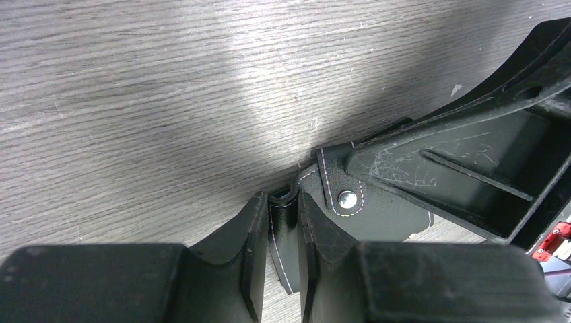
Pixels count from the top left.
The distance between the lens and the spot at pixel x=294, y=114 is 13.8 cm.
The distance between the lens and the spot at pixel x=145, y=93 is 10.6 cm.
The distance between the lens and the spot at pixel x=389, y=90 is 15.8 cm.
